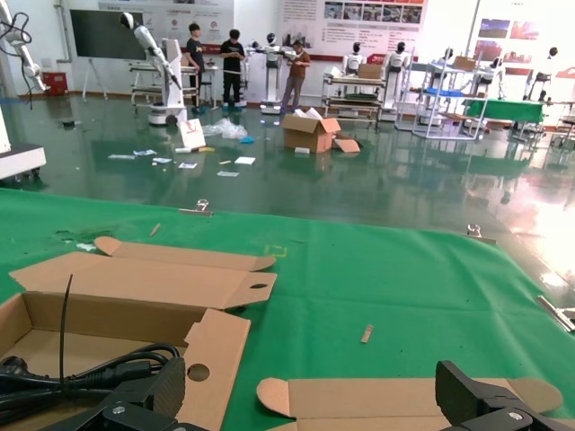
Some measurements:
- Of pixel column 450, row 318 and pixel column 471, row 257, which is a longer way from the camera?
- Pixel column 471, row 257
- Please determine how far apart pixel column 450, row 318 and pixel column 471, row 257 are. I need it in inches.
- Approx. 7.8 inches
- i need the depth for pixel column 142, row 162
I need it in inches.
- Approx. 144.0 inches
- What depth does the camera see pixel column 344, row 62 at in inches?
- Approx. 219.0 inches
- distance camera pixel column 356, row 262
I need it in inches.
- Approx. 24.2 inches
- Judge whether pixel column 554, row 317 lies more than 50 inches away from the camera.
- No
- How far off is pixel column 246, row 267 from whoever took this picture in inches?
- Approx. 22.6 inches
